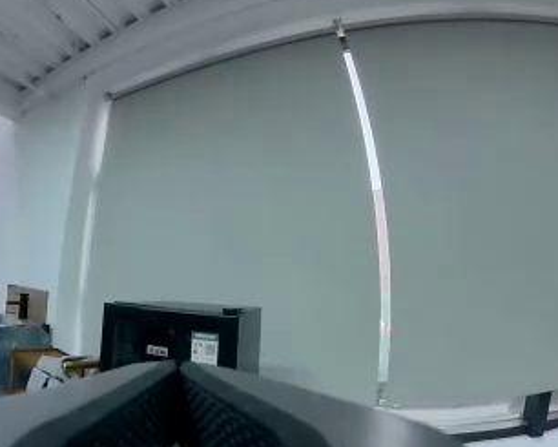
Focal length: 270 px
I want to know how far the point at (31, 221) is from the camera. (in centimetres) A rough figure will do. about 142 cm
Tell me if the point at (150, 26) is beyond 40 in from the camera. yes
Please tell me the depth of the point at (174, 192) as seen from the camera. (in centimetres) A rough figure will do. about 146 cm
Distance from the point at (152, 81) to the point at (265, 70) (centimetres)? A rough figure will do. about 82 cm
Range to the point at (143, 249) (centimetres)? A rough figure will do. about 142 cm
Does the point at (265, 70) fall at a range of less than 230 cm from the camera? yes
